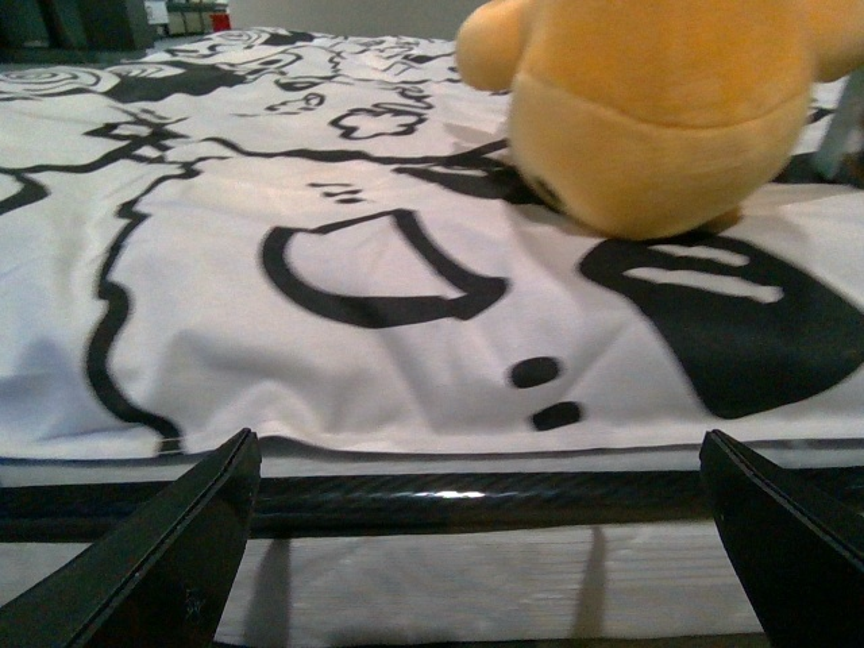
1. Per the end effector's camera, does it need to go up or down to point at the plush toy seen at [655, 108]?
up
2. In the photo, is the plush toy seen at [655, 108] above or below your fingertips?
above
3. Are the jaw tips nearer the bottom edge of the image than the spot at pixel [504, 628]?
no
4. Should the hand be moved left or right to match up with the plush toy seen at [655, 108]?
right
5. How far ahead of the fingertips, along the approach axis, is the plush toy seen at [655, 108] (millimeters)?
98 mm
